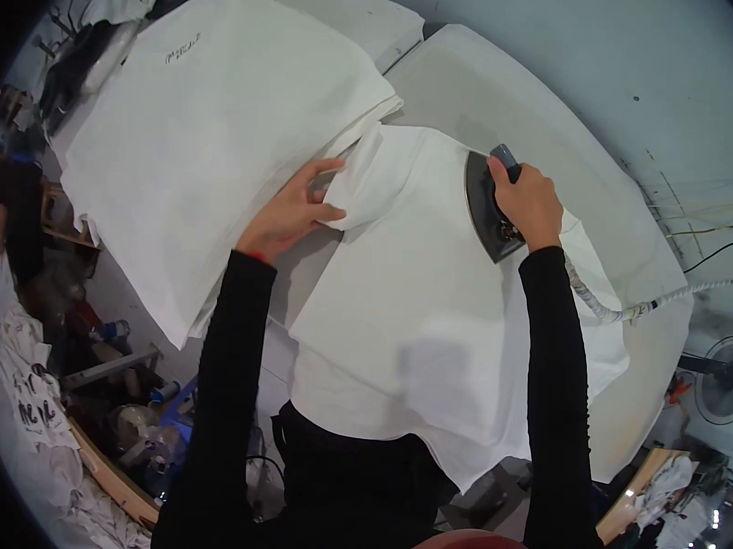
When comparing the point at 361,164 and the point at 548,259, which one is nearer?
the point at 548,259

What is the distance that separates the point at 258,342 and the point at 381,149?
0.35m

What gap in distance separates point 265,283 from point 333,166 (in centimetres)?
20.1

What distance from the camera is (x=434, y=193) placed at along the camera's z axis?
1.478ft

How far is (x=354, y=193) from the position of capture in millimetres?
407

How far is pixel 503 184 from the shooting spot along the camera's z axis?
13.97 inches

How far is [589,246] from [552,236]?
0.941 ft

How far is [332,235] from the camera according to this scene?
17.25 inches

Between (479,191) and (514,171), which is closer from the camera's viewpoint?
(514,171)

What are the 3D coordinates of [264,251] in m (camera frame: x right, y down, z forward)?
(-0.136, -0.031, 0.356)

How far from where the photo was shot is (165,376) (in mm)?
1225

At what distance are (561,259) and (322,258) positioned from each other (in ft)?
1.16

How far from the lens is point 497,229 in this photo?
0.43 m

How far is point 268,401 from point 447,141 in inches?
55.44

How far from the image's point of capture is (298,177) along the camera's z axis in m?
0.38

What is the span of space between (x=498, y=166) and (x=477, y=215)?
108 mm

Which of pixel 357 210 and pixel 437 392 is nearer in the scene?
pixel 357 210

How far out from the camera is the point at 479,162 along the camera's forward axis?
442 mm

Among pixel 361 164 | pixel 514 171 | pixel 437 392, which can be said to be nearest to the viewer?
pixel 514 171

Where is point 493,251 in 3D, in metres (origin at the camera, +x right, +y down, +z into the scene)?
(0.219, -0.040, 0.451)

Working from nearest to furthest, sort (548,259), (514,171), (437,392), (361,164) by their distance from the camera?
(548,259) < (514,171) < (361,164) < (437,392)

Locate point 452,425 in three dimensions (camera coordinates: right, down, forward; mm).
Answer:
(158, 290, 465)

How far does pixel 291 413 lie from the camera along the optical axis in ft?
1.68
